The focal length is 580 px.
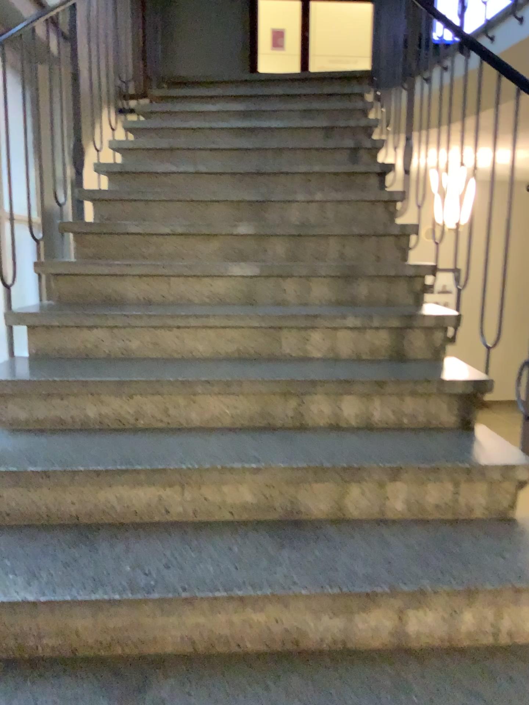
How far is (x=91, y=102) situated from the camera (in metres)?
3.20

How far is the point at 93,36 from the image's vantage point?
3.11 m

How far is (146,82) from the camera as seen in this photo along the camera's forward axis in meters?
4.43

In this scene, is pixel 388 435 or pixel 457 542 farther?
pixel 388 435

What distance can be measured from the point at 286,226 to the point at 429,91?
842 mm

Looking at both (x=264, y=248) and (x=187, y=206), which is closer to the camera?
(x=264, y=248)

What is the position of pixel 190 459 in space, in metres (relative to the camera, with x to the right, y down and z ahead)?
(-0.20, 0.31, 1.55)

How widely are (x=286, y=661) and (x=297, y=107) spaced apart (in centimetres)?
357

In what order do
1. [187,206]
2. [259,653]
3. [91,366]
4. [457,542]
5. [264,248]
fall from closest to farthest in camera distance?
[259,653]
[457,542]
[91,366]
[264,248]
[187,206]

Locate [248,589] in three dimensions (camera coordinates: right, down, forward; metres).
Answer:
(-0.03, 0.54, 1.29)

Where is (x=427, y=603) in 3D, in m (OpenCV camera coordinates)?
(0.36, 0.57, 1.29)

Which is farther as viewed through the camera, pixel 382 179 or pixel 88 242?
pixel 382 179

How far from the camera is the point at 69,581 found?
1286 millimetres

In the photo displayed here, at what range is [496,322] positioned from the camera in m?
1.87

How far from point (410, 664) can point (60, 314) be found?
5.17 ft

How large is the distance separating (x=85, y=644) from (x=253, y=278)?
151cm

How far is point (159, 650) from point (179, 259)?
63.6 inches

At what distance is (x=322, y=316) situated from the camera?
213 cm

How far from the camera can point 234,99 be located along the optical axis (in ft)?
13.8

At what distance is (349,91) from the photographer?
4309 mm

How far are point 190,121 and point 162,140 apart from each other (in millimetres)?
401

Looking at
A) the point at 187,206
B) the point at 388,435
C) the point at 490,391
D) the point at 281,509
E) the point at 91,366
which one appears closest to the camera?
the point at 281,509

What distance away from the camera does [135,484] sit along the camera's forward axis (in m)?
1.53
